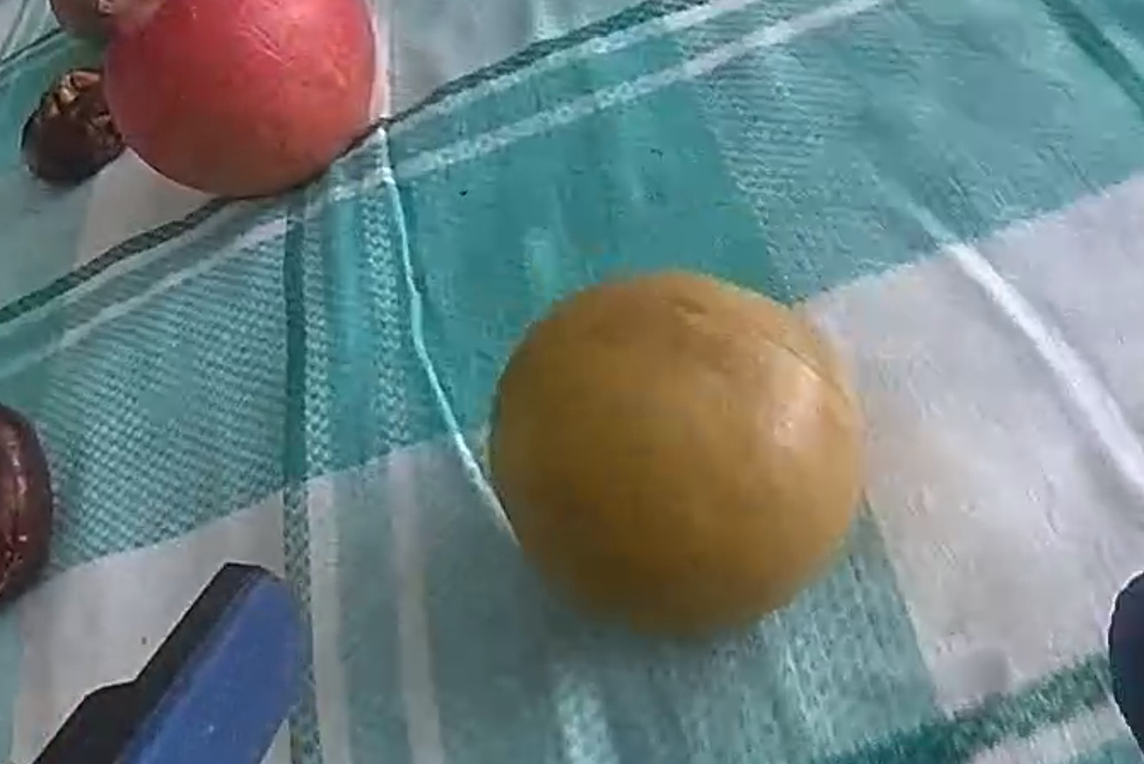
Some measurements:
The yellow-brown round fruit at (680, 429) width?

Just about 4.7 cm.

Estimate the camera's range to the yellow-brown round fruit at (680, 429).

Around 12.1 cm.

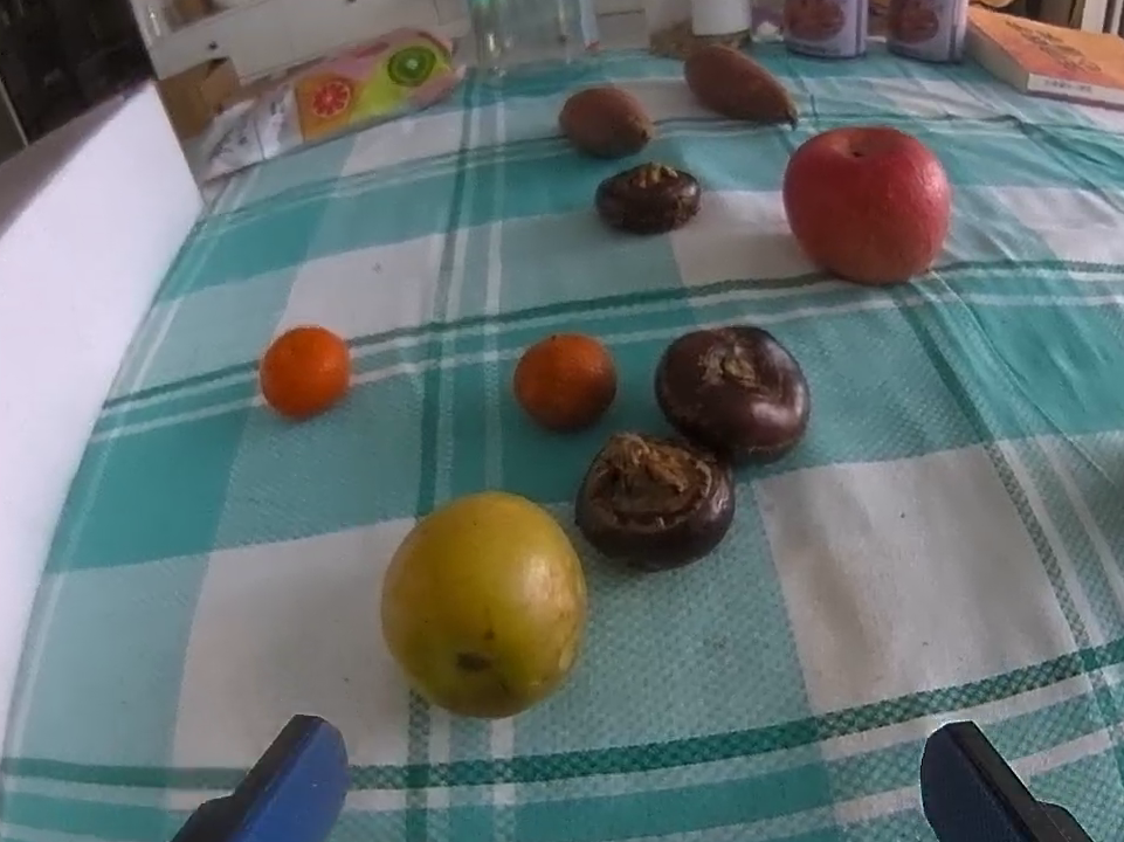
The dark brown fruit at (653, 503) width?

Just about 4.0 cm.

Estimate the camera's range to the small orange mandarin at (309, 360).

Around 23.2 cm.

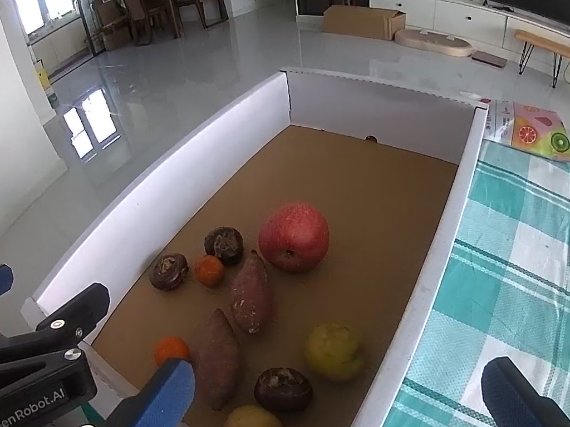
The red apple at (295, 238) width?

Just about 6.8 cm.

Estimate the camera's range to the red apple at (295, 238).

Around 30.5 cm.

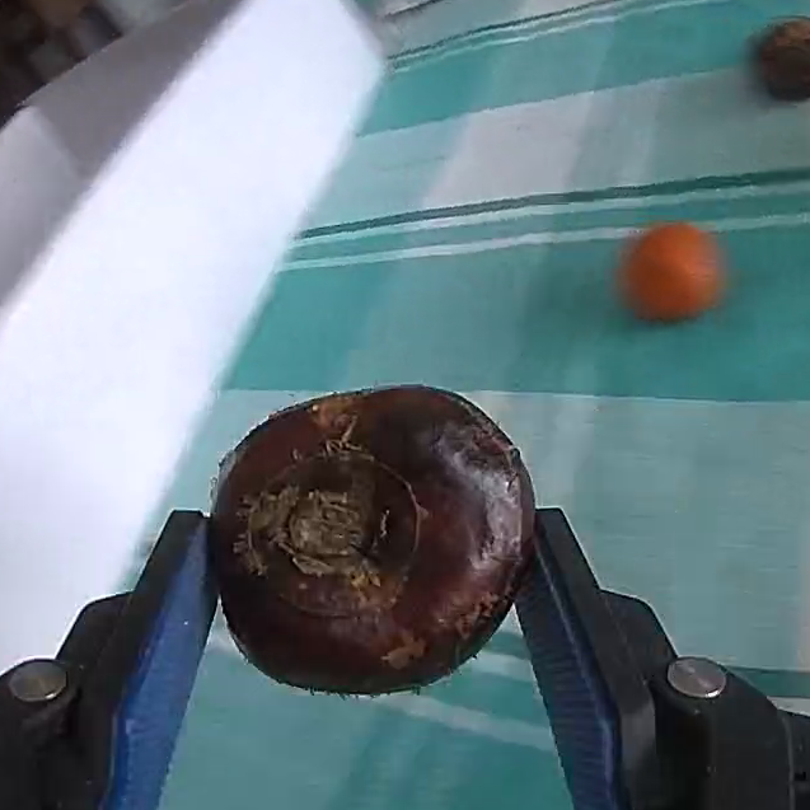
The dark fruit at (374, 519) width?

Just about 4.5 cm.

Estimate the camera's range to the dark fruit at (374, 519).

Around 10.5 cm.

